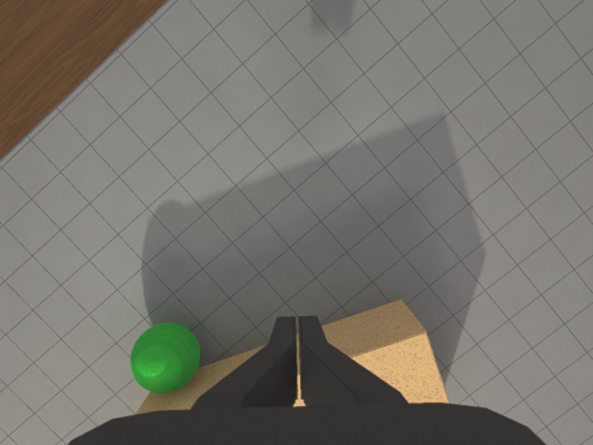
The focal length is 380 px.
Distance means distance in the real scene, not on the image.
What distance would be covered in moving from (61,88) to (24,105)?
0.387ft

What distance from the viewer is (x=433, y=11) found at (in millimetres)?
194

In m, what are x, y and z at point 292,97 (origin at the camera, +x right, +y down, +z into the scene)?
(-0.002, -0.065, 0.200)

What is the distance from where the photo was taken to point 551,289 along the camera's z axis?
213 millimetres

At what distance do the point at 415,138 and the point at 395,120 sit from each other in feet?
0.048

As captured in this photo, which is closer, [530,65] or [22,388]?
[530,65]

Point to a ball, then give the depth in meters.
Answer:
(165, 358), 0.185 meters

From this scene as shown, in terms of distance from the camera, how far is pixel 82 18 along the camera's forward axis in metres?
1.054

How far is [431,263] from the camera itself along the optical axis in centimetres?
21.2

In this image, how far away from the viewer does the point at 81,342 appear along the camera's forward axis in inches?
8.61

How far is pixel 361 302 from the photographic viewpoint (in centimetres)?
21.5

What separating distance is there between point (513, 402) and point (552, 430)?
3.0cm

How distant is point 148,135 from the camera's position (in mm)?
203

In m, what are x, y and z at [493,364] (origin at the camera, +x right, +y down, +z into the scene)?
(0.112, 0.081, 0.219)

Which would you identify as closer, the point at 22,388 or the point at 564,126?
the point at 564,126

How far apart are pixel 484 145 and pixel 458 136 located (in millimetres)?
15

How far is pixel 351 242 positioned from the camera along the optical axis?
8.28 inches
